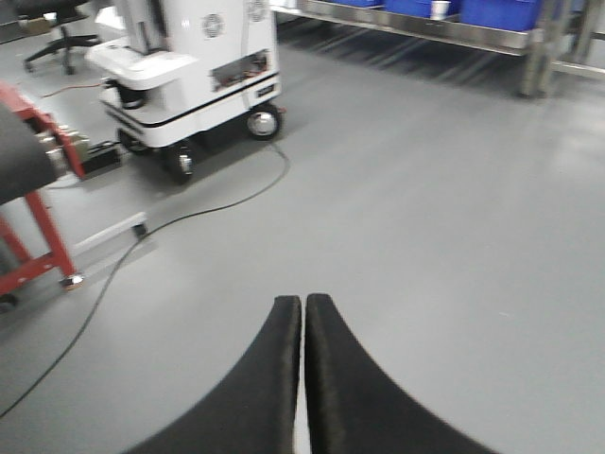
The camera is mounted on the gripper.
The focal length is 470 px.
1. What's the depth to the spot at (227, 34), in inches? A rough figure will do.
The depth is 73 inches.
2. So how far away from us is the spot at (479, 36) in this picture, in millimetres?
It's 2335 millimetres away.
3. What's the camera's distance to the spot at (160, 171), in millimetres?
2132 millimetres from the camera.
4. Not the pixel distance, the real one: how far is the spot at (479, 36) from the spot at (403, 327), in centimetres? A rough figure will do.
Roughly 175 centimetres in a straight line.
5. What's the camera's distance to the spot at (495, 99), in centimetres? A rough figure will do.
Roughly 217 centimetres.
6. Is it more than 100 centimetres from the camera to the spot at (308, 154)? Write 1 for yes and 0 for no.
1
